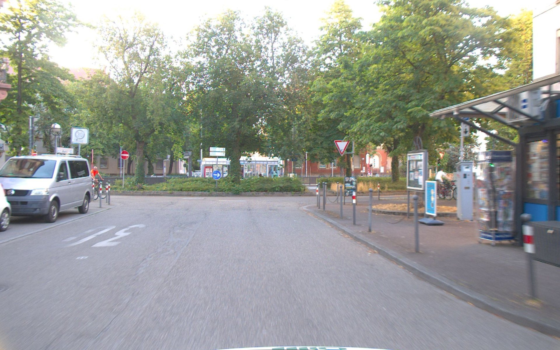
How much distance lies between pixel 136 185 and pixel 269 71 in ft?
40.3

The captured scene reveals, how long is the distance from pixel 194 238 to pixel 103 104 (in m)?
25.0

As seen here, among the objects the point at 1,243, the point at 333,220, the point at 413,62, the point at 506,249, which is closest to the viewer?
the point at 506,249

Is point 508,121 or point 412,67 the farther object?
point 412,67

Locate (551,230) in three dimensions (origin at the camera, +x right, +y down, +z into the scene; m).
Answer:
(4.23, 0.88, 7.46)

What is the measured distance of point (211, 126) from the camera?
31664mm

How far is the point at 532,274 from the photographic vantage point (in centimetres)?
670

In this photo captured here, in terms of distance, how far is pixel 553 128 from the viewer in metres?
8.11

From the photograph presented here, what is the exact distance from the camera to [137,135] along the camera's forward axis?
3335cm

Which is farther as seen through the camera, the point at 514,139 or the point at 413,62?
the point at 413,62

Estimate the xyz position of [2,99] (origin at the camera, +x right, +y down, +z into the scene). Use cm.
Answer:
(-1129, -278, 1883)

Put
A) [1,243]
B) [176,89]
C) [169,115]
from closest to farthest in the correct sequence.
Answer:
[1,243] < [169,115] < [176,89]

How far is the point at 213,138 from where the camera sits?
111 feet

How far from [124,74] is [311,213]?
18938mm

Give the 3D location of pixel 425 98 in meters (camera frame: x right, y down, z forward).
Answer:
(4.53, -2.25, 15.09)

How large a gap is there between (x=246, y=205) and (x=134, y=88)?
15896 mm

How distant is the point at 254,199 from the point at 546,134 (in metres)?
17.6

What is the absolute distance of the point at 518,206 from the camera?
915 cm

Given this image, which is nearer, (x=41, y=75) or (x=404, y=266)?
(x=404, y=266)

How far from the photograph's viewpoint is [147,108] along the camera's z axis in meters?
33.7

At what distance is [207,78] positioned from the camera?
108ft

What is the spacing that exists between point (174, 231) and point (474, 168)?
8.71 metres

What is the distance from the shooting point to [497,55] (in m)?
14.2
